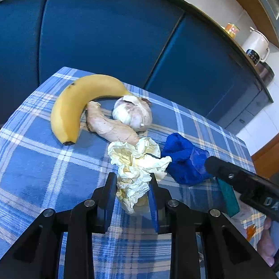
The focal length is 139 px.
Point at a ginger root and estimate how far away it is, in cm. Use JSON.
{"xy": [108, 126], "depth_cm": 15.6}
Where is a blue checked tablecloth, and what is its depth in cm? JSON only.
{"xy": [30, 167], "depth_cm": 11.2}
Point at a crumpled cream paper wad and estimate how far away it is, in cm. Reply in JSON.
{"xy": [136, 167], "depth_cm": 11.8}
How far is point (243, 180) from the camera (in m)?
0.09
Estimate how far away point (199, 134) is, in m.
0.24
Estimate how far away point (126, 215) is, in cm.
12.1
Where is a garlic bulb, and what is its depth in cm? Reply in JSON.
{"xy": [132, 115], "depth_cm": 16.9}
